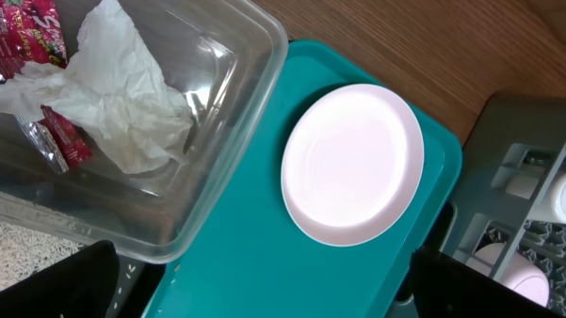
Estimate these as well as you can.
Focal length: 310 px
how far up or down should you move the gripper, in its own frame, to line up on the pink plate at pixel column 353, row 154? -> Down by 90mm.
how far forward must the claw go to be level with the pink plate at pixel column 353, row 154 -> 248mm.
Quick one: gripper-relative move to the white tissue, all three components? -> Left by 122mm; up by 6mm; forward by 165mm.
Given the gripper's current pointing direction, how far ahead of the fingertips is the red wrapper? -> 167mm.
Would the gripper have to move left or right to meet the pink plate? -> Right.
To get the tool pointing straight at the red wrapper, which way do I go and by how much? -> Left by 183mm; up by 59mm.
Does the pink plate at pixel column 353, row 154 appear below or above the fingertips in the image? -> Above.
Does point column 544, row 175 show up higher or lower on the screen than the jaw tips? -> Higher.
